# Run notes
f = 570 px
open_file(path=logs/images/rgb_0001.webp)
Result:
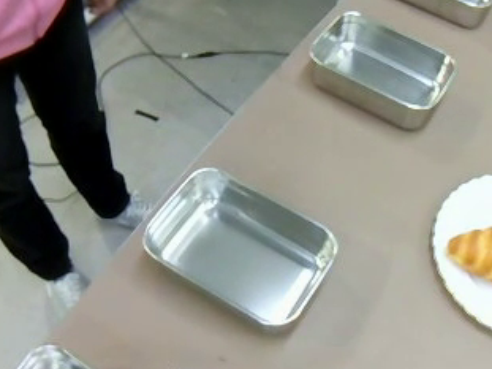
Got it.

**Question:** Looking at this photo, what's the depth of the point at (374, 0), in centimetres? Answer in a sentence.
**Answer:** In this image, the depth of the point at (374, 0) is roughly 90.0 cm.

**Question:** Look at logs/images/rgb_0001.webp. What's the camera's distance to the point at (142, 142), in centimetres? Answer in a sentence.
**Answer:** The camera sees the point at (142, 142) at a depth of 185.0 cm.

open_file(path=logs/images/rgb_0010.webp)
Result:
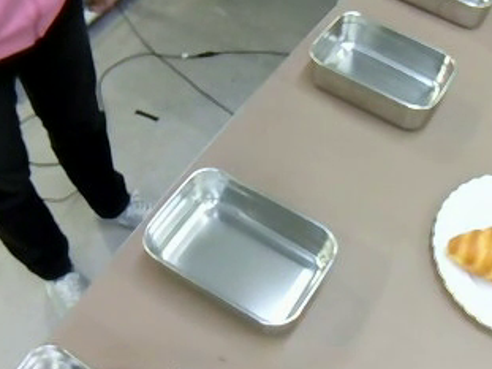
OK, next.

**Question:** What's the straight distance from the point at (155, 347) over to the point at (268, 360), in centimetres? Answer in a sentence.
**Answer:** The actual distance between the point at (155, 347) and the point at (268, 360) is close to 11.8 cm.

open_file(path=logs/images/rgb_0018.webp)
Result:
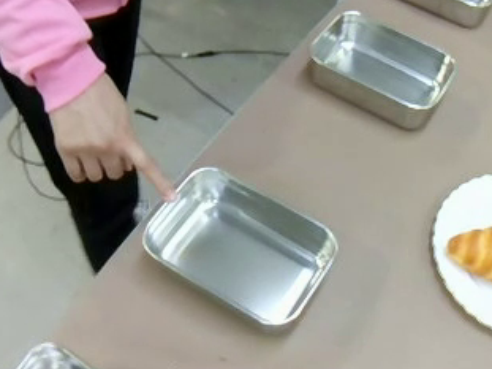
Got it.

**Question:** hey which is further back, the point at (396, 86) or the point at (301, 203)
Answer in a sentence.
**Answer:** From the camera's viewpoint, the farther of the point at (396, 86) and the point at (301, 203) is the point at (396, 86).

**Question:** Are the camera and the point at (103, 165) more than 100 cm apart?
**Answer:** No.

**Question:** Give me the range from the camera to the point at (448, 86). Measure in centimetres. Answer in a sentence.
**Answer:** The point at (448, 86) sits 79.4 cm from the camera.

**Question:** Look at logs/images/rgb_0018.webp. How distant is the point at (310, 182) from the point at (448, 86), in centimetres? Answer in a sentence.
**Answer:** The segment joining the point at (448, 86) and the point at (310, 182) has a length of 27.6 cm.

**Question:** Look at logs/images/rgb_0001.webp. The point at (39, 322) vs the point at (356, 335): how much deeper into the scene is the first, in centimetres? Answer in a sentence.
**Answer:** The additional distance from the camera to the point at (39, 322), beyond the point at (356, 335), is 95.3 cm.

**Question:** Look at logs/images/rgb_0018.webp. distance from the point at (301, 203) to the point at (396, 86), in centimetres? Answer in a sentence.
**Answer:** distance from the point at (301, 203) to the point at (396, 86) is roughly 24.5 cm

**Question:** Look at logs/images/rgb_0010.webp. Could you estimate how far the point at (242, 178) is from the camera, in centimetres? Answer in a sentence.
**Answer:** The point at (242, 178) lies at roughly 69.8 cm from the camera.

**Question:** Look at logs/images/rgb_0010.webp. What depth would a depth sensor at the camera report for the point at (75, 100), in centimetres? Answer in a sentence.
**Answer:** Along the camera's viewing axis, the point at (75, 100) is 118.2 cm out.

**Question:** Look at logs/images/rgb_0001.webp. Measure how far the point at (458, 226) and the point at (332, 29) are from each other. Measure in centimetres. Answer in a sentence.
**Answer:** distance from the point at (458, 226) to the point at (332, 29) is roughly 33.9 cm

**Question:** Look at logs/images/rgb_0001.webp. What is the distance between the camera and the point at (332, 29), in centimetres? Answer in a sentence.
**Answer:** From the lens, the point at (332, 29) is about 80.4 cm away.

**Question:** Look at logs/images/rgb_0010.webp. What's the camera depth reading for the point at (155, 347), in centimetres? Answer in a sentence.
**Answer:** The distance from the camera to the point at (155, 347) is 57.9 cm.

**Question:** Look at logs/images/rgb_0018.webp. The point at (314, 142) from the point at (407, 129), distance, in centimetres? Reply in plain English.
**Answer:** Straight-line distance, the point at (314, 142) to the point at (407, 129): 12.9 cm.

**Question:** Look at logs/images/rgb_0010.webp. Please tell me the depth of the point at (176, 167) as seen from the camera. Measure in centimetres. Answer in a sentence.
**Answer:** The distance between the lens and the point at (176, 167) is 180.2 cm.

